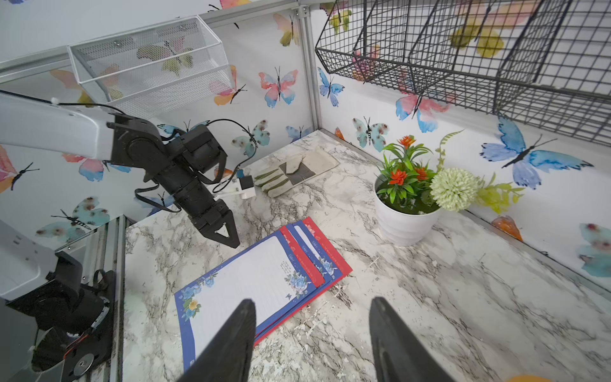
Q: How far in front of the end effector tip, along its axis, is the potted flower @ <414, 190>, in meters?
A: The potted flower @ <414, 190>: 0.268 m.
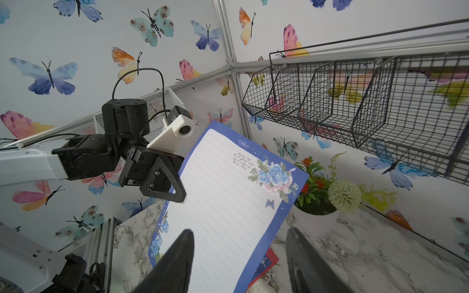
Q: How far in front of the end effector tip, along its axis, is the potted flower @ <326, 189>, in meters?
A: The potted flower @ <326, 189>: 0.244 m.
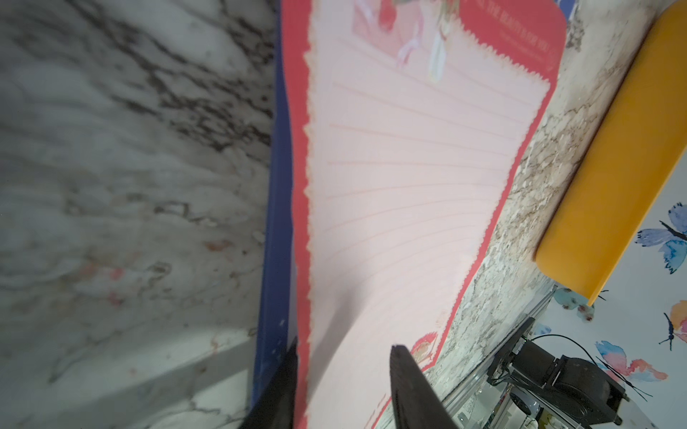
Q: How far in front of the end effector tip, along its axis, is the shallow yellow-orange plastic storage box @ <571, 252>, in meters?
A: The shallow yellow-orange plastic storage box @ <571, 252>: 0.180 m.
